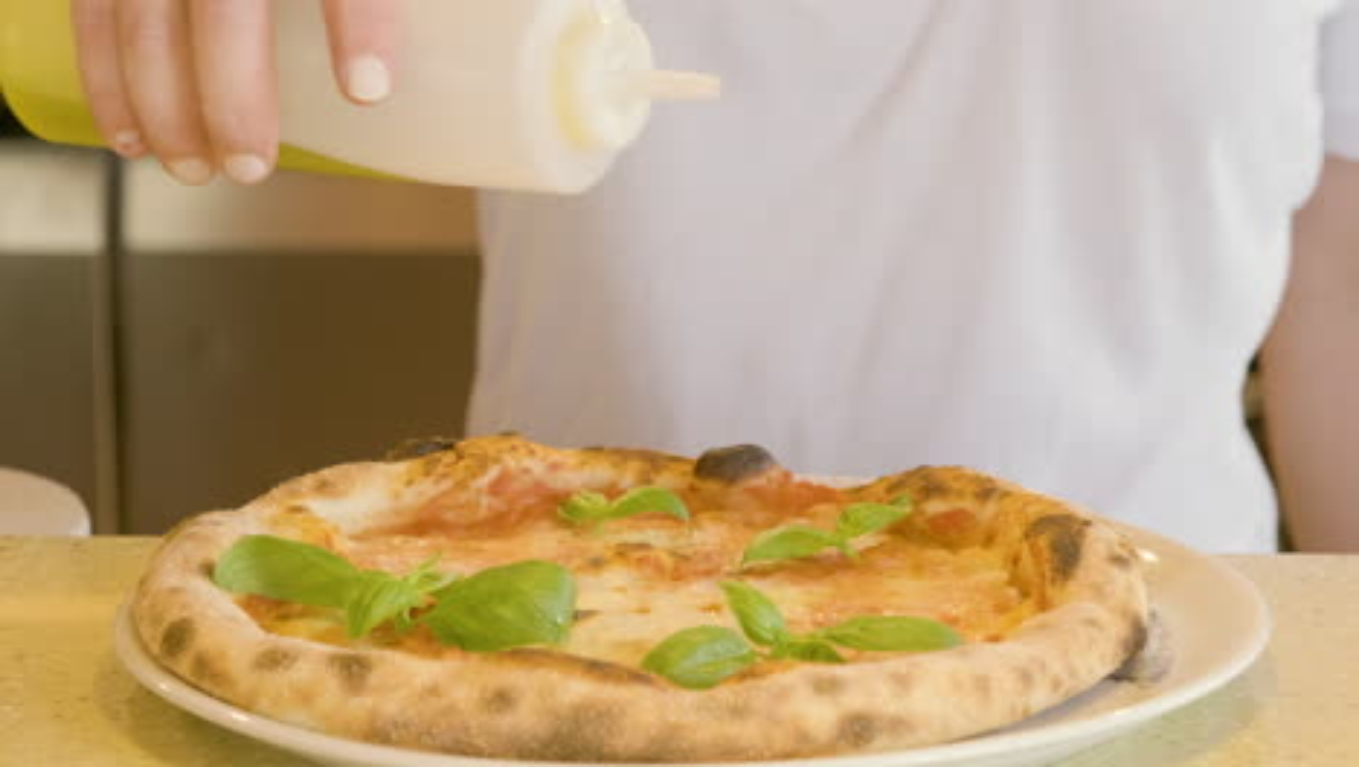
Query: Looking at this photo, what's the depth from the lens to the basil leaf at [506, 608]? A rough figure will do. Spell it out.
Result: Eighty-nine centimetres.
